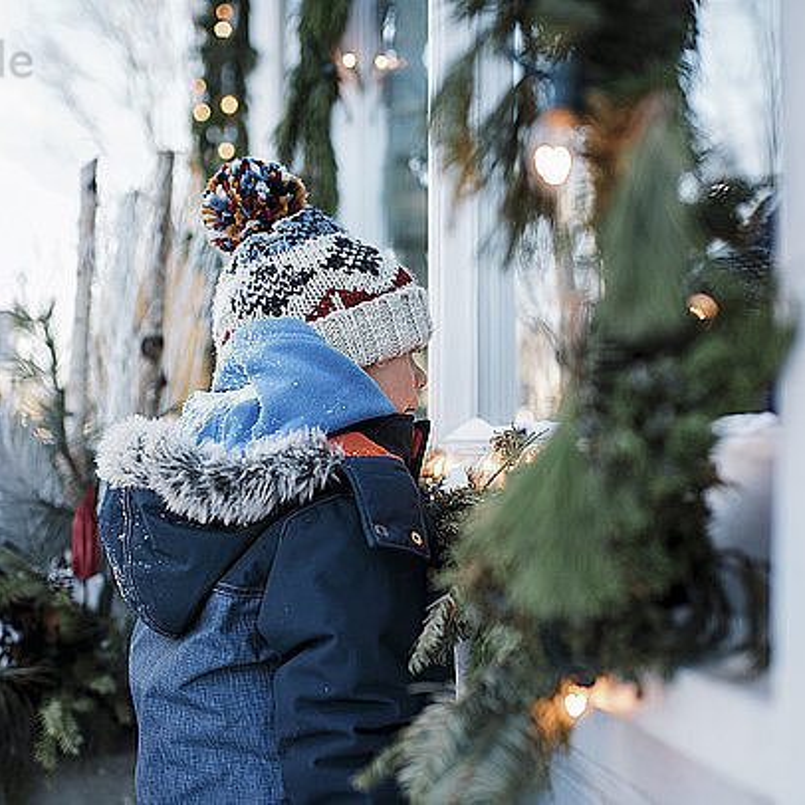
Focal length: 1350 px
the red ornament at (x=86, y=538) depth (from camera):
164.1cm
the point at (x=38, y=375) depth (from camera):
171.6cm
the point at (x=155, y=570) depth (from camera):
110.2cm
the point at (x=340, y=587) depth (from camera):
103.1cm
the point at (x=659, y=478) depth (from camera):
68.8cm
